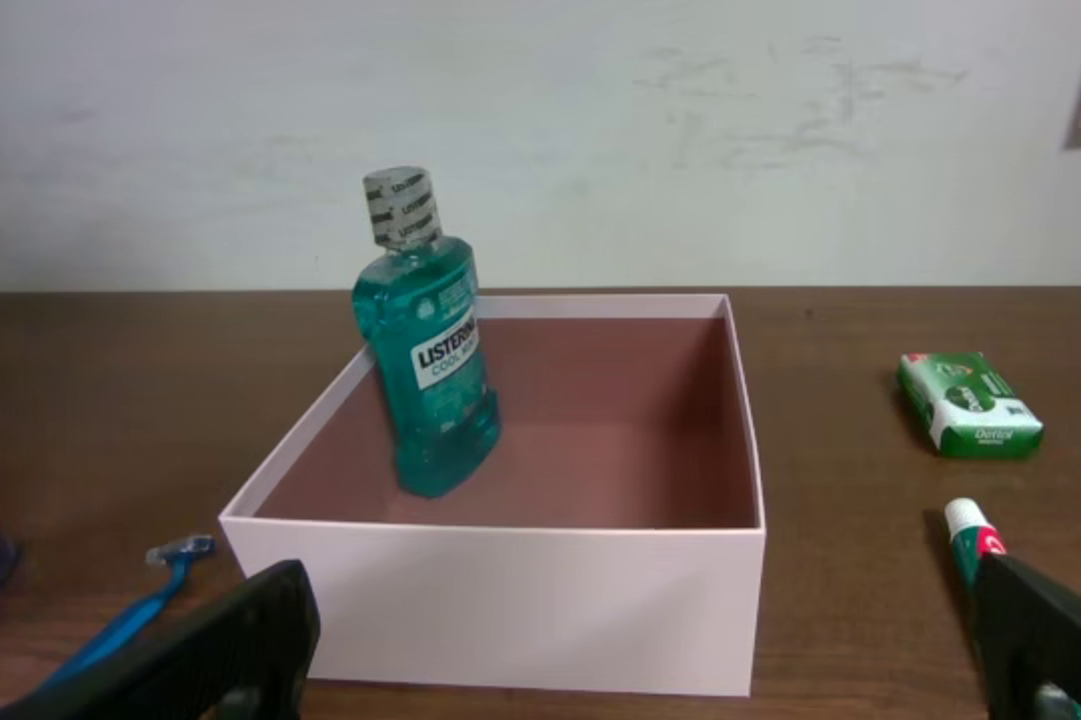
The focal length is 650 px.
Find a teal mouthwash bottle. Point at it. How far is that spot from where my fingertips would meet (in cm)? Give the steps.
Where the fingertips would meet: at (625, 596), depth ≈ 9.5 cm
Teal mouthwash bottle: at (417, 287), depth ≈ 31.3 cm
Forward = object depth - fingertip depth = 31.3 - 9.5 = 21.8 cm
Right of the fingertips ≈ -10.1 cm
Down from the fingertips ≈ -6.9 cm
Distance = √(forward² + right² + down²) = √(21.8² + (-10.1)² + (-6.9)²) = 25.0 cm
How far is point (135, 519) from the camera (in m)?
0.365
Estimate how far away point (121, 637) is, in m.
0.290
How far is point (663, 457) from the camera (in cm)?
39.8
